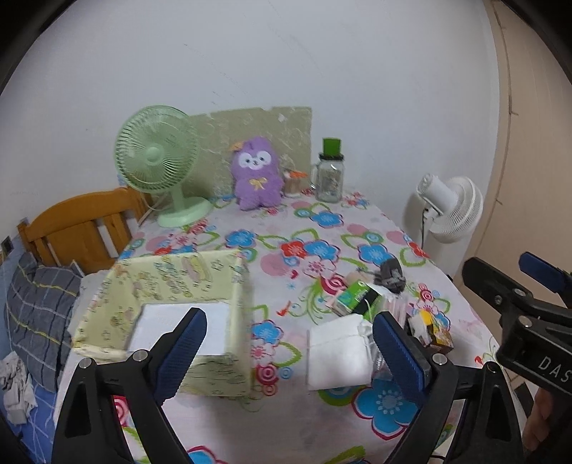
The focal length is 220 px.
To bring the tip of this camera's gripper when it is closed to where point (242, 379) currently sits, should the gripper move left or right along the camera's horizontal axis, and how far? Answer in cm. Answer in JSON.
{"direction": "left", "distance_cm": 4.1}

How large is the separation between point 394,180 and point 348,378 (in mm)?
800

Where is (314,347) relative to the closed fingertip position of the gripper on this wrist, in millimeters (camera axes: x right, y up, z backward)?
(31, -83, -116)

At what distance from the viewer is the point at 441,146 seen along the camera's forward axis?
2.332ft

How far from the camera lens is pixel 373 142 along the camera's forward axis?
684 millimetres

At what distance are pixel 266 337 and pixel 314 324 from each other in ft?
0.225

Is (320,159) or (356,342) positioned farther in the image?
(320,159)

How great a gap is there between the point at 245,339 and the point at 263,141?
0.585 metres

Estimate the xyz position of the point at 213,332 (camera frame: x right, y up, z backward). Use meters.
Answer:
(-0.100, -0.112, -0.270)

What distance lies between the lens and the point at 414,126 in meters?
0.655

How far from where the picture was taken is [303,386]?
8.58 inches

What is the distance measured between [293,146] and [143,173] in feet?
1.518

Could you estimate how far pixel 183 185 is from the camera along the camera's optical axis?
66.1 cm

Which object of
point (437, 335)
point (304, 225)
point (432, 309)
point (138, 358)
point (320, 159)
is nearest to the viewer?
point (138, 358)

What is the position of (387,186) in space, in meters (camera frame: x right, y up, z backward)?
(0.398, 0.251, -0.792)

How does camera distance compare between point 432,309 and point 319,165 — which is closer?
point 432,309

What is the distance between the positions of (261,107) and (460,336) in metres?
0.744

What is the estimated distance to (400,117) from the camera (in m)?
0.635

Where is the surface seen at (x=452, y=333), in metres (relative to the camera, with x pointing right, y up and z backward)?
(0.252, -0.128, -0.250)

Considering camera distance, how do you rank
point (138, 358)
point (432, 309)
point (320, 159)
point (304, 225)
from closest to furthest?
point (138, 358)
point (432, 309)
point (304, 225)
point (320, 159)

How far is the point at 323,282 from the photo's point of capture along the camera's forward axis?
360 millimetres

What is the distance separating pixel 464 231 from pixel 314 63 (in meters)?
0.759

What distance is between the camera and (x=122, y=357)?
14.1 centimetres

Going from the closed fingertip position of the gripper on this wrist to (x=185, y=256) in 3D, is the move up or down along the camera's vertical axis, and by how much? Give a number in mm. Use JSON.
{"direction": "up", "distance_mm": 26}

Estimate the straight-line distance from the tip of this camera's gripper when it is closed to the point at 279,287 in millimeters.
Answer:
226

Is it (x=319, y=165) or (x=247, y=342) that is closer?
(x=247, y=342)

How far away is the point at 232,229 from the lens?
1.704 ft
